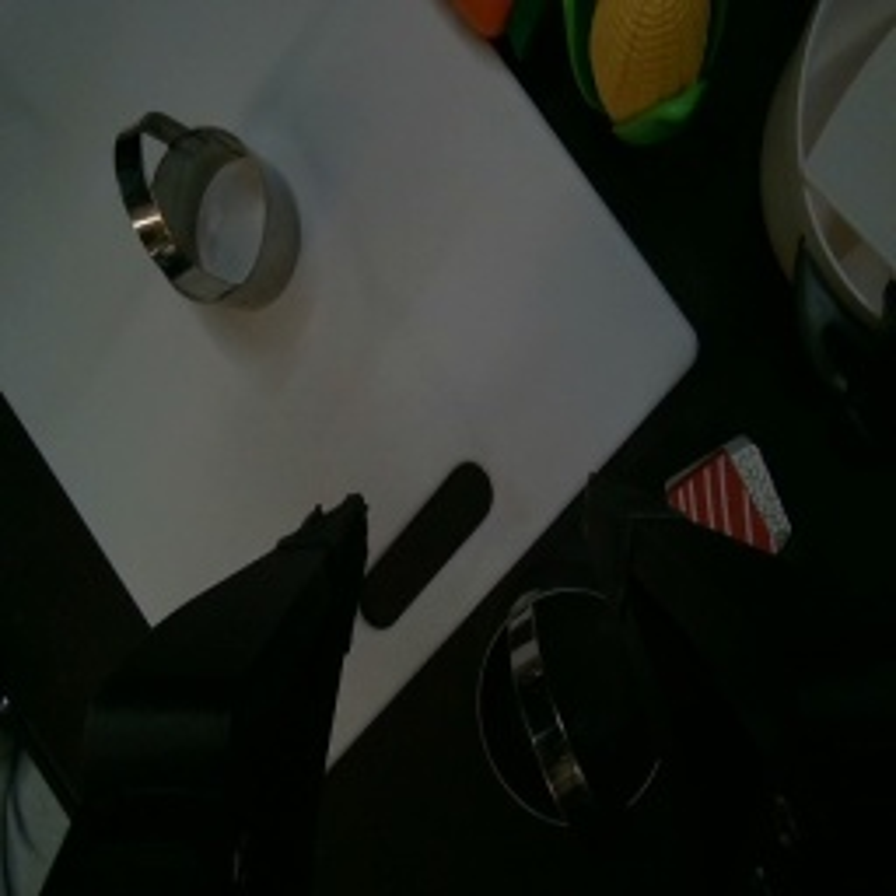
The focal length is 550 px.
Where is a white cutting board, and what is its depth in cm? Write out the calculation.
Position in the image: (460, 292)
Edge pixels: (55, 463), (537, 115)
Span in pixels = sqrt((537 - 55)^2 + (463 - 115)^2) = 594 px
Physical span: about 29.4 cm
Distance = focal length * physical span / span in pixels = 550 * 29.4 / 594 = 27.2 cm
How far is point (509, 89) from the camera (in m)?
0.25
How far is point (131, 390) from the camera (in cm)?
29.5
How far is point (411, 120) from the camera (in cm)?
25.8
